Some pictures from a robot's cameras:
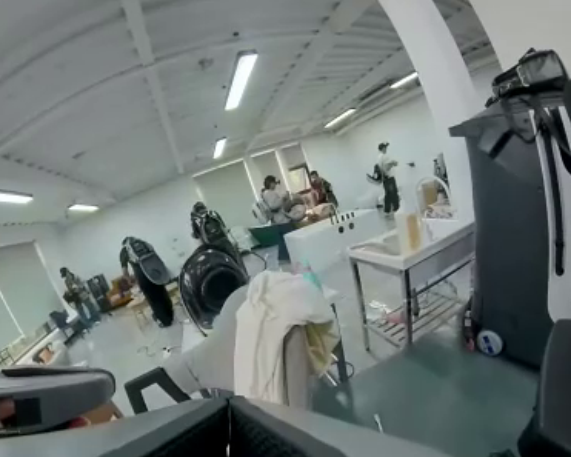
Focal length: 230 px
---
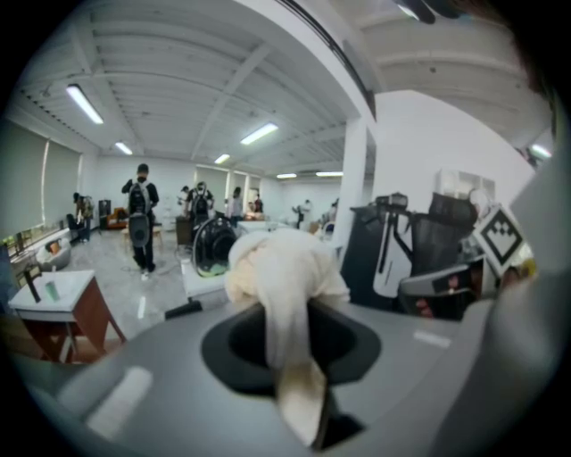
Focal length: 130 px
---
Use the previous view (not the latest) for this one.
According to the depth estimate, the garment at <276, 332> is 27.7 cm from the camera.
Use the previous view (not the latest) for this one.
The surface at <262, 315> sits 30.0 cm from the camera.
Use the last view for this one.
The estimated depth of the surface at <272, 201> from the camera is 606.2 cm.
